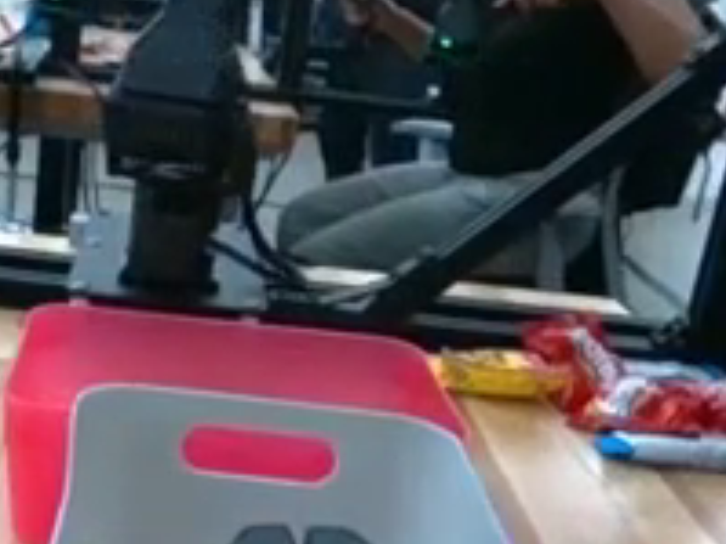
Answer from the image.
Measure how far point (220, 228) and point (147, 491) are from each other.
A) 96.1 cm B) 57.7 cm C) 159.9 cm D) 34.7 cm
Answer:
D)
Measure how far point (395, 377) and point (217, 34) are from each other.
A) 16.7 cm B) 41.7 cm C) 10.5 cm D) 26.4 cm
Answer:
D)
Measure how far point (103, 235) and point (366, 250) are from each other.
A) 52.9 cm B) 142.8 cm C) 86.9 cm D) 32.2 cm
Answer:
B)
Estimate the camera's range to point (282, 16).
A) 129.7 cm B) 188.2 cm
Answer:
B)
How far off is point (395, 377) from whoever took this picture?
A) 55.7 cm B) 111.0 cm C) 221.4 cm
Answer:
A)
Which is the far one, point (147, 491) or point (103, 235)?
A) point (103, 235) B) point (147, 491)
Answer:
A)
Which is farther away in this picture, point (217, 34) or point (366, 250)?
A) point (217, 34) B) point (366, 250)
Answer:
B)
